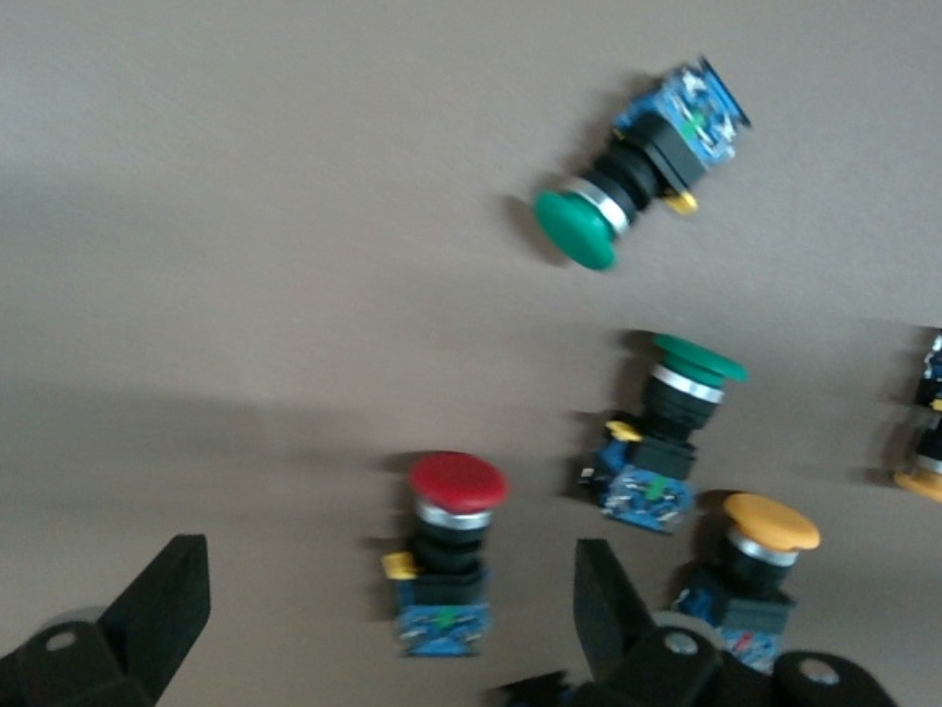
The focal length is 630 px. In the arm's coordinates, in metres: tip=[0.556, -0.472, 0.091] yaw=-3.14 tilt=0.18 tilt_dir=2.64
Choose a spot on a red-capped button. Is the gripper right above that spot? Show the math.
Red-capped button: at (456, 482)
Going straight down, the gripper lands at: (369, 451)
Error right in the picture ≈ 0.032 m
Error up in the picture ≈ -0.006 m
Picture right, in the arm's axes = (cos(yaw), sin(yaw)) = (cos(-3.14), sin(-3.14)) = (-1.000, -0.002)
Picture up, in the arm's axes = (-sin(yaw), cos(yaw)) = (0.002, -1.000)
Move = error right * picture right + error up * picture up = 0.032 * (-1.000, -0.002) + (-0.006) * (0.002, -1.000) = (-0.032, 0.006) m
Target = tip + move = (0.556, -0.472) + (-0.032, 0.006) = (0.524, -0.466) m
Length of the move = sqrt((-0.032)^2 + 0.006^2) = 0.033 m
Lined up (within 0.02 m)? 0.033 >= 0.02, so no
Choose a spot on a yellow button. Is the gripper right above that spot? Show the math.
Yellow button: at (768, 522)
Going straight down, the gripper lands at: (369, 451)
Error right in the picture ≈ 0.168 m
Error up in the picture ≈ -0.036 m
Picture right, in the arm's axes = (cos(yaw), sin(yaw)) = (cos(-3.14), sin(-3.14)) = (-1.000, -0.002)
Picture up, in the arm's axes = (-sin(yaw), cos(yaw)) = (0.002, -1.000)
Move = error right * picture right + error up * picture up = 0.168 * (-1.000, -0.002) + (-0.036) * (0.002, -1.000) = (-0.168, 0.036) m
Target = tip + move = (0.556, -0.472) + (-0.168, 0.036) = (0.388, -0.436) m
Length of the move = sqrt((-0.168)^2 + 0.036^2) = 0.172 m
Lined up (within 0.02 m)? 0.172 >= 0.02, so no
